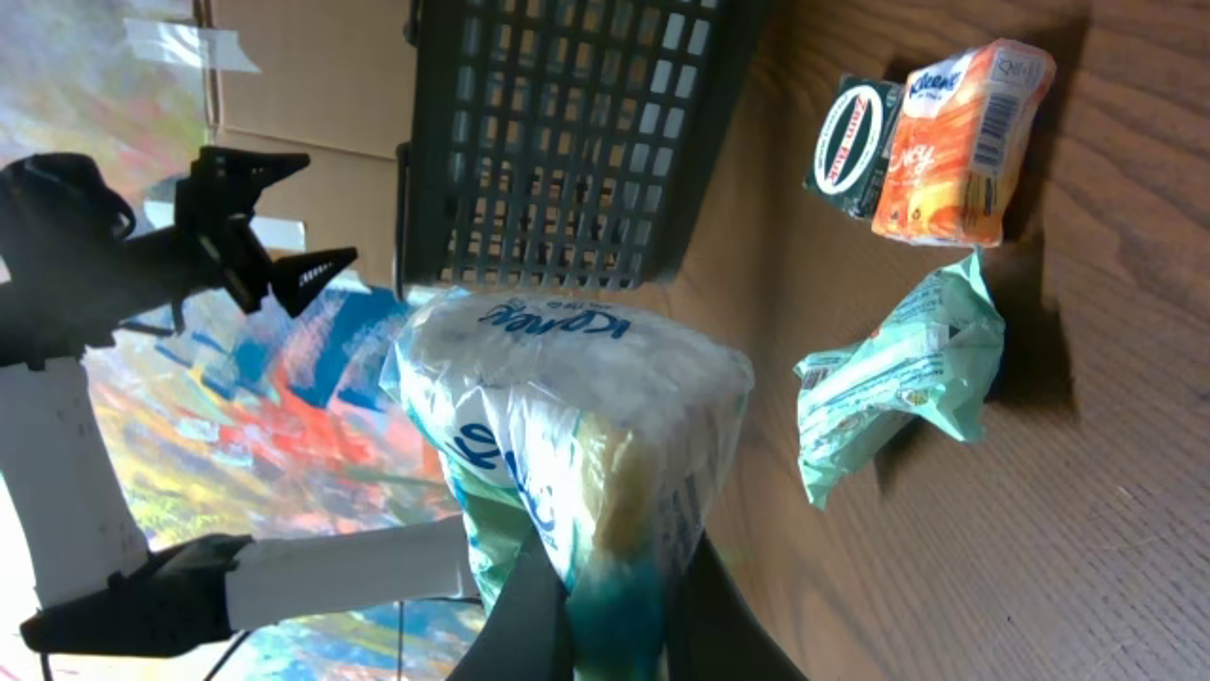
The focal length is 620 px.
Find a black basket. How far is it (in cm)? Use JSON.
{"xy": [577, 91], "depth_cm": 50.6}
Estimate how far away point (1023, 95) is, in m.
0.223
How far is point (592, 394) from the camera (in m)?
0.079
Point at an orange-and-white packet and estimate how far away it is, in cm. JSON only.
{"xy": [972, 101], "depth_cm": 22.7}
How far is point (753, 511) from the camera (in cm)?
40.9
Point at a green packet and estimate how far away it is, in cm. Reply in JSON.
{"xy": [917, 371], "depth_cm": 22.5}
